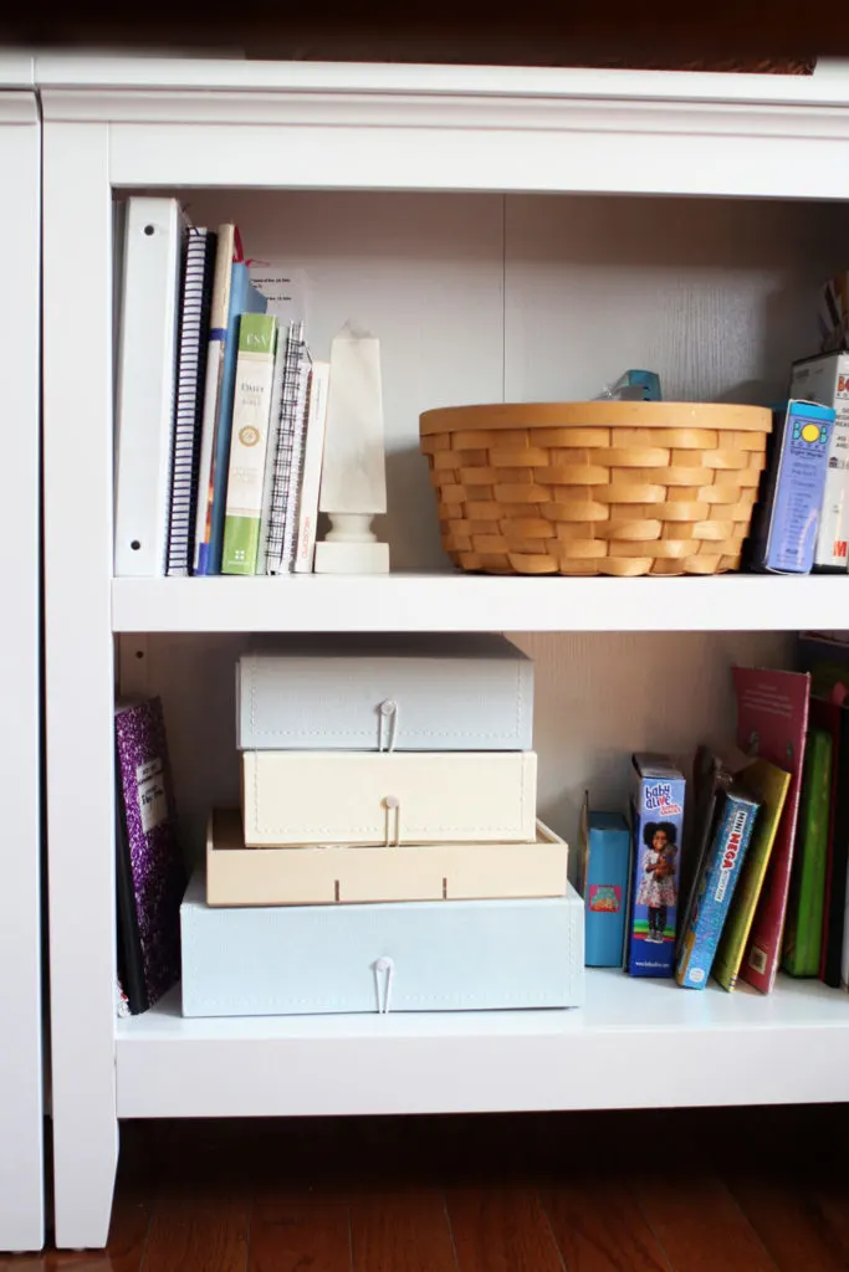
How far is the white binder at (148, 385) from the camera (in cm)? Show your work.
Opposite edges: (153, 197), (138, 577)
Physical size ≈ 34.5 cm
Apparent size = √((153 - 138)² + (577 - 197)²) = 380 px
Focal length ≈ 1280 px
Depth = focal length · physical size / apparent size = 1280 · 34.5 / 380 = 116.2 cm
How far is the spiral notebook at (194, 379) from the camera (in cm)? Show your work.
Opposite edges: (201, 227), (174, 575)
Physical size ≈ 32.6 cm
Apparent size = √((201 - 174)² + (575 - 227)²) = 349 px
Depth = focal length · physical size / apparent size = 1280 · 32.6 / 349 = 119.6 cm
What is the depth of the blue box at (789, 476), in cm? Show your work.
Opposite edges: (805, 400), (776, 574)
Physical size ≈ 17.4 cm
Apparent size = √((805 - 776)² + (574 - 400)²) = 176 px
Depth = focal length · physical size / apparent size = 1280 · 17.4 / 176 = 126.5 cm
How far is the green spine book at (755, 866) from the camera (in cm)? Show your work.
Opposite edges: (767, 761), (716, 983)
Physical size ≈ 23.5 cm
Apparent size = √((767 - 716)² + (983 - 761)²) = 228 px
Depth = focal length · physical size / apparent size = 1280 · 23.5 / 228 = 131.9 cm
